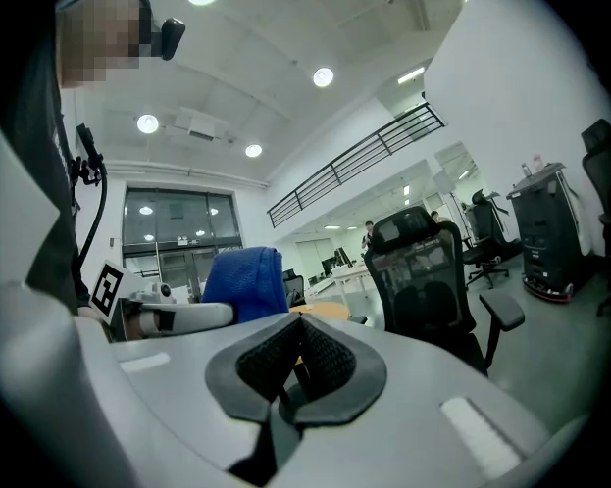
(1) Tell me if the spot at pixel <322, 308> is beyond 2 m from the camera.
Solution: nope
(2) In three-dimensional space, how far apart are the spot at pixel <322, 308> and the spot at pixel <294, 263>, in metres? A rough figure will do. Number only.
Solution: 4.8
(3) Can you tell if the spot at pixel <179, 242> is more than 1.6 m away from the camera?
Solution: yep
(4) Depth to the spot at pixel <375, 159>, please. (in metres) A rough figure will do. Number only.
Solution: 3.2
